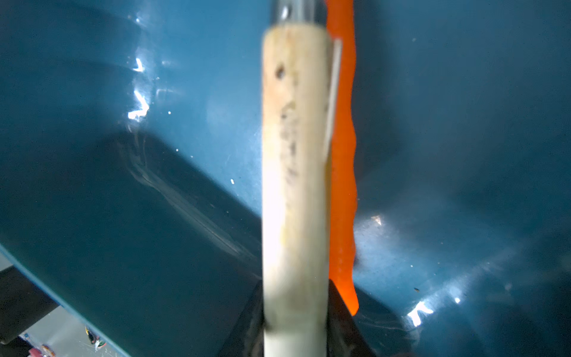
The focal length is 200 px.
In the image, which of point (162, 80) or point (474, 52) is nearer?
point (474, 52)

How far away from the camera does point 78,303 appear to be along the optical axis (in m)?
0.086

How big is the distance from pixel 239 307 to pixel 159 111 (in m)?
0.120

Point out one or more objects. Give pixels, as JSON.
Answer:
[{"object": "orange-handled sickle", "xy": [342, 185]}]

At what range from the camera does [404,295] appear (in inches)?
4.63

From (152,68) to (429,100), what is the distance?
14.4 cm

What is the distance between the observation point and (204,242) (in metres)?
0.126

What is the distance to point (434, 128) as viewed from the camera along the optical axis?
0.281 ft

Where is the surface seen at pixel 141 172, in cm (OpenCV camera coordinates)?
(-9.8, -0.3, 13.2)

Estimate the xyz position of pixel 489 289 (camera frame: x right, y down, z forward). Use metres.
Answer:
(0.095, 0.051, 0.096)

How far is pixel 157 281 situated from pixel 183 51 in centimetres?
11.4

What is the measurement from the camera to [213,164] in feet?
0.417

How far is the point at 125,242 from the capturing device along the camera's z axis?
0.107 m

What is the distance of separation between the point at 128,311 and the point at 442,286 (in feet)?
0.515

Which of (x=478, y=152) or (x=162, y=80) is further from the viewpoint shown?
(x=162, y=80)

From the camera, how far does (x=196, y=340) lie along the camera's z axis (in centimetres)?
9.7

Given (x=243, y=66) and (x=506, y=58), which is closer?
(x=506, y=58)

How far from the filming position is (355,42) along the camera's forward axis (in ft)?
0.273
